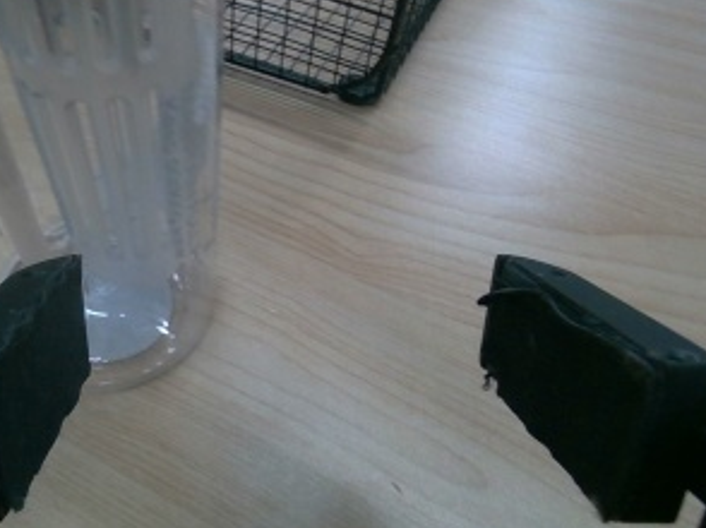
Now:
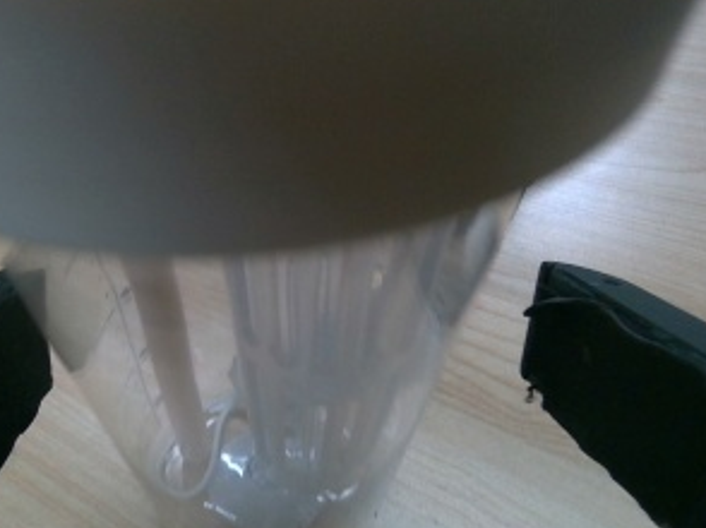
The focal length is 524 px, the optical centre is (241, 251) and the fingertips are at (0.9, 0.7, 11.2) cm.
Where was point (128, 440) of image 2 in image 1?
out of view
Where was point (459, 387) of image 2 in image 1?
[307, 234]
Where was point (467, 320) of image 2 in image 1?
[313, 173]
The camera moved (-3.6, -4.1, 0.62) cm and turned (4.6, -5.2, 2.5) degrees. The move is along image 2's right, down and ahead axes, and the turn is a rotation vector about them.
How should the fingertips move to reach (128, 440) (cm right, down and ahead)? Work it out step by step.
Match in image 1: out of view, so can't triangulate
Depth ≈ 17.5 cm
Right of the camera = (x - centre x) · depth / focal length = (128 - 241) · 17.5 / 524 = -3.8 cm
Down from the camera = (y - centre y) · depth / focal length = (440 - 251) · 17.5 / 524 = 6.3 cm
From the fingertips = (right, down, depth) - fingertips = (-3.8, 6.3, 17.5) - (0.9, 0.7, 11.2) = (-4.7, 5.6, 6.3) cm
Would closing now pinch that exact spot? no
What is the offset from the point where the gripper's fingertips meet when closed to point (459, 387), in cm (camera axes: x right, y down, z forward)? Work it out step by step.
Match in image 1: (307, 234)
Lens distortion: small
Without the rotation = (307, 234) rotated by (-4.6, 5.2, -2.5) degrees = (356, 272)
Shift in y = 272 - 387 = -115 px
Pixels from centre = 272 - 251 = 21 px
Depth = (focal length · move down - pixels from centre · move ahead) / shift = (524 · (-4.1) - 21 · 0.62) / (-115) = (-2148.4 - 13.02) / (-115) = -2161.42 / (-115) = 18.8 cm
Right of the camera = (x - centre x) · depth / focal length = (459 - 241) · 18.8 / 524 = 7.8 cm
Down from the camera = (y - centre y) · depth / focal length = (387 - 251) · 18.8 / 524 = 4.9 cm
From the fingertips = (right, down, depth) - fingertips = (7.8, 4.9, 18.8) - (0.9, 0.7, 11.2) = (6.9, 4.2, 7.6) cm
Would closing now pinch that exact spot? no
